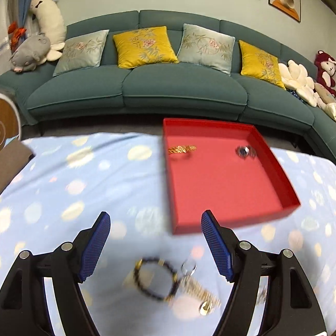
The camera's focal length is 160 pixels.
Depth of the teal sofa at pixel x=156, y=82 from the viewer (cm)?
Answer: Approx. 75.3 cm.
Work out how far point x=46, y=261 is from the camera's viewpoint. Use cm.
Answer: Approx. 5.5 cm.
In this image, which is closer: point x=50, y=86 or point x=130, y=298?
Answer: Point x=130, y=298.
camera to point x=99, y=190 distance pls
Use cm.
Answer: Approx. 26.2 cm.
